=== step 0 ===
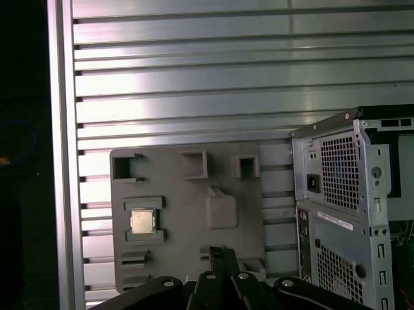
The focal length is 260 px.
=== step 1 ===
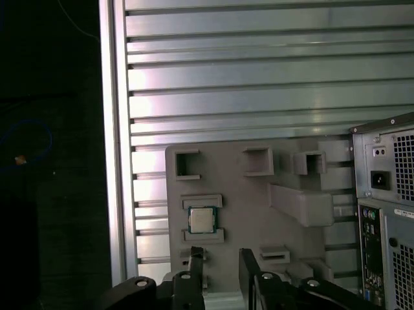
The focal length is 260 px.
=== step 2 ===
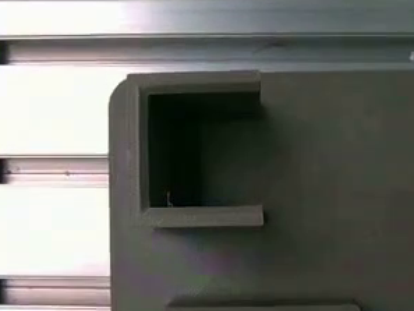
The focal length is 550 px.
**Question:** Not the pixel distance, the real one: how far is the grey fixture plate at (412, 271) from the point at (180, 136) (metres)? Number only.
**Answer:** 0.083

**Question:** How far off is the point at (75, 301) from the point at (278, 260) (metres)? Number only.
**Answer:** 0.068

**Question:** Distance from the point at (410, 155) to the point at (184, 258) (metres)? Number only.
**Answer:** 0.077

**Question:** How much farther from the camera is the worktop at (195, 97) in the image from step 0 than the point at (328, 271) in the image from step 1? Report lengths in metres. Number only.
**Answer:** 0.059

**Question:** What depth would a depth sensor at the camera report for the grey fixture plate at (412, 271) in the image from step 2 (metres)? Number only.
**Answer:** 0.165

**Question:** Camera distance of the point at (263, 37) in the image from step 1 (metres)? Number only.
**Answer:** 0.374

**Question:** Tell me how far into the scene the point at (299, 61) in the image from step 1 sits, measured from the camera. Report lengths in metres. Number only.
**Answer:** 0.374

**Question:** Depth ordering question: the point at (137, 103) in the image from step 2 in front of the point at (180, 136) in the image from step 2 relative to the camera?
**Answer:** Yes

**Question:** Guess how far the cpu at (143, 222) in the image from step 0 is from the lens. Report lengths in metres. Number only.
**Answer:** 0.357

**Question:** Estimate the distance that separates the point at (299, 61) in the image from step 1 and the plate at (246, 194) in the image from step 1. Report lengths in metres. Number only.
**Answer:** 0.210

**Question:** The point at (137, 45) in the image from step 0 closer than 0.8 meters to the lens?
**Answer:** Yes

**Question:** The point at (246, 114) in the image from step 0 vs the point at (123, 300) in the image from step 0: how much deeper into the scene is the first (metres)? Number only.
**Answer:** 0.297

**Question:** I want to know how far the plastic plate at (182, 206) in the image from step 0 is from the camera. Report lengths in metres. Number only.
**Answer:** 0.373

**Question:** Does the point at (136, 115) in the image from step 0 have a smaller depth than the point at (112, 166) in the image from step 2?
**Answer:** No

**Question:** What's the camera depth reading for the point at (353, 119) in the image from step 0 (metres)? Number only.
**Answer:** 0.224

